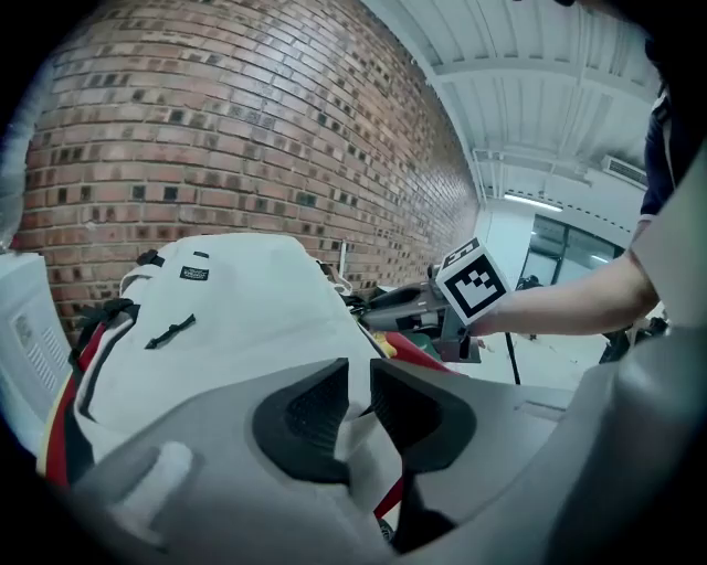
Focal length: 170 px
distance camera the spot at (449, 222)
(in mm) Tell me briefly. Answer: The depth of the spot at (449, 222) is 1986 millimetres.
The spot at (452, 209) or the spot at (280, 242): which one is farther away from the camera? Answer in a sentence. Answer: As for the spot at (452, 209) and the spot at (280, 242), the farther away is the spot at (452, 209).
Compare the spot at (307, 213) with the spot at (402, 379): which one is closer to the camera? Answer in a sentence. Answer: Checking the spot at (307, 213) against the spot at (402, 379), the one with less depth is the spot at (402, 379).
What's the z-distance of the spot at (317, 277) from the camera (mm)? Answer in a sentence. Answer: From the viewpoint of this photo, the spot at (317, 277) is 252 millimetres away.
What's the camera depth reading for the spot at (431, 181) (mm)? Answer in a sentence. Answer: The camera is separated from the spot at (431, 181) by 1326 millimetres.
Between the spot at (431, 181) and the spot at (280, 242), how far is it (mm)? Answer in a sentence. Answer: In the real scene, the spot at (280, 242) and the spot at (431, 181) are separated by 1536 millimetres, point to point.
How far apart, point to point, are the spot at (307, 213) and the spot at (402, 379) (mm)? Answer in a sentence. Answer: Going straight from the spot at (307, 213) to the spot at (402, 379) covers 710 millimetres.
